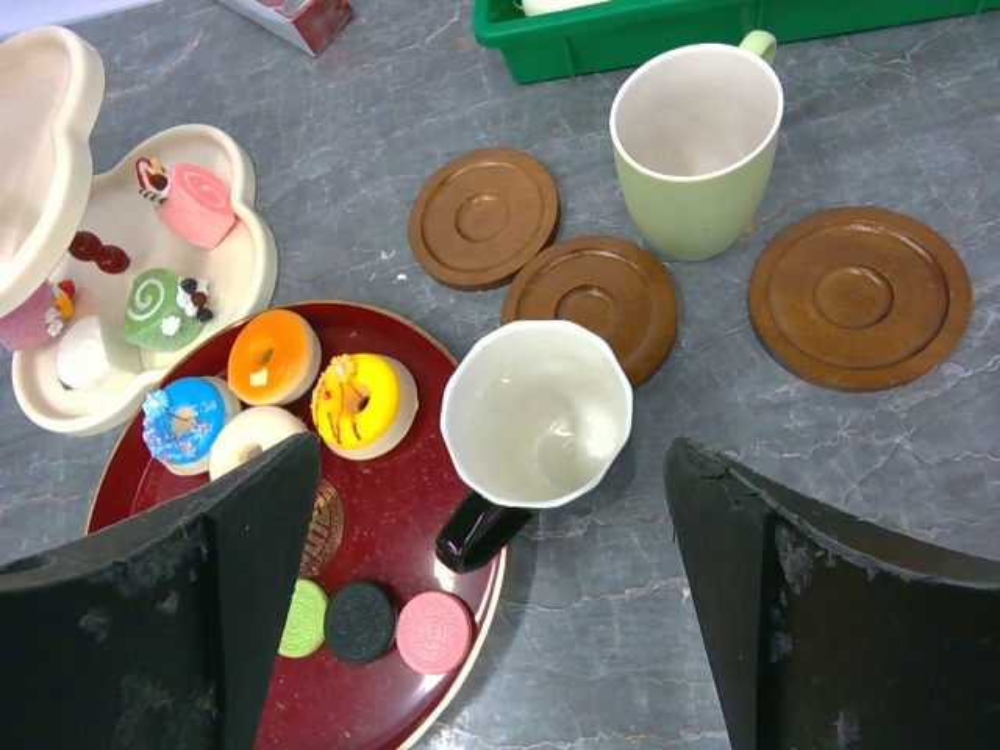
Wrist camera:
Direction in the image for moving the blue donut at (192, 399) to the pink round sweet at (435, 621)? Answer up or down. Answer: down
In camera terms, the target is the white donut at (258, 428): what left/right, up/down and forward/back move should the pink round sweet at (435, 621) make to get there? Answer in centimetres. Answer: left 11.9, up 10.5, forward 4.9
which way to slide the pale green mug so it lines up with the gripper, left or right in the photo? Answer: left
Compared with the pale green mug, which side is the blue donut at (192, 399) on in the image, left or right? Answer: left
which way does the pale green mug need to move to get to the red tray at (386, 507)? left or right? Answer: left
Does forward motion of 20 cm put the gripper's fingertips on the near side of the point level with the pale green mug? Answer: Yes
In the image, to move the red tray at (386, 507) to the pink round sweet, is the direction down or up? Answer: down
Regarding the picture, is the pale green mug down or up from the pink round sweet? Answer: up
